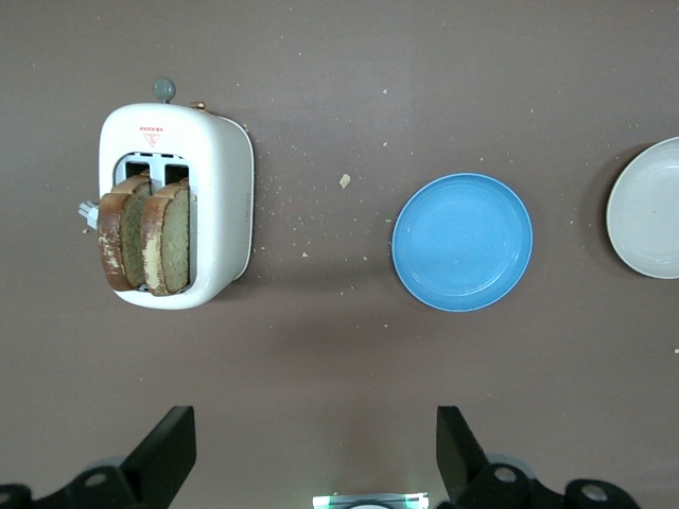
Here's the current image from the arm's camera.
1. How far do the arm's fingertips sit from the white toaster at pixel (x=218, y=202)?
12.4 in
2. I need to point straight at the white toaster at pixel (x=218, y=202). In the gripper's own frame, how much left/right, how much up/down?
4.8 in left, then 3.9 in up
